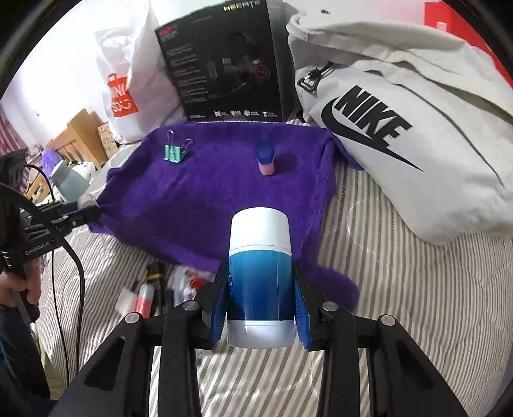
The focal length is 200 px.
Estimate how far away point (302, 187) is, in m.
0.223
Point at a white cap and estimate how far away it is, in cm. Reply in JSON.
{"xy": [260, 231], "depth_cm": 10.2}
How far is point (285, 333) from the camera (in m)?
0.085
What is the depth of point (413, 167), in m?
0.133
